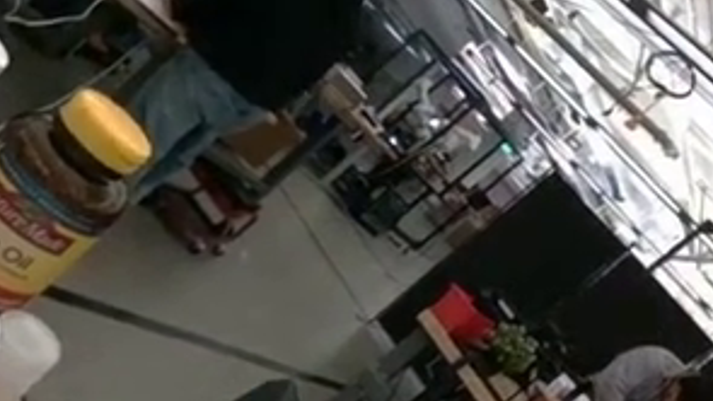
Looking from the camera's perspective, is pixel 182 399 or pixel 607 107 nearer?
pixel 182 399

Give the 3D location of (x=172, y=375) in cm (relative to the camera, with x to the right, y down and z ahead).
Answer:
(-63.1, 61.0, 272.0)

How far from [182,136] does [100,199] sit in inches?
94.05

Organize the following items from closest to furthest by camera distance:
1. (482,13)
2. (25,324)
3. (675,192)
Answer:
(25,324) < (675,192) < (482,13)

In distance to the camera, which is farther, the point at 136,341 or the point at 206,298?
the point at 206,298

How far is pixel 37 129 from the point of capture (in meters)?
0.41

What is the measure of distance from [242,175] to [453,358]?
163.2 centimetres

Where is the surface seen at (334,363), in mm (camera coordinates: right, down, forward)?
(-109, 857, 4062)

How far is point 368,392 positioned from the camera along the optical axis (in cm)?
265.6

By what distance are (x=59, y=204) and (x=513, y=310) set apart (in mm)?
2635

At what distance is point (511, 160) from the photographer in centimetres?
482.1

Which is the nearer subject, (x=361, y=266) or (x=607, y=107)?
(x=607, y=107)

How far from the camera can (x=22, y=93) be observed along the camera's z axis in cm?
316.2

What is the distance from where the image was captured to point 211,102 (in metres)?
2.65

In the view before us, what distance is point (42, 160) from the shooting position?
395mm

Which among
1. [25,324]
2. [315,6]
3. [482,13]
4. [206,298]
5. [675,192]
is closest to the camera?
[25,324]

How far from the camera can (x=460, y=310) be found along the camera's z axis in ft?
8.95

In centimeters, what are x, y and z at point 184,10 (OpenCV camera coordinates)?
(-52.1, -57.7, 252.5)

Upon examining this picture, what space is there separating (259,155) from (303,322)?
0.92 m

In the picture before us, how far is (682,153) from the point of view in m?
4.34

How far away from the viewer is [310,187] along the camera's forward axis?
217.57 inches

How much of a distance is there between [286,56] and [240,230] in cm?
151.6

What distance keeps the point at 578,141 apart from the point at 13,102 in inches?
120.74
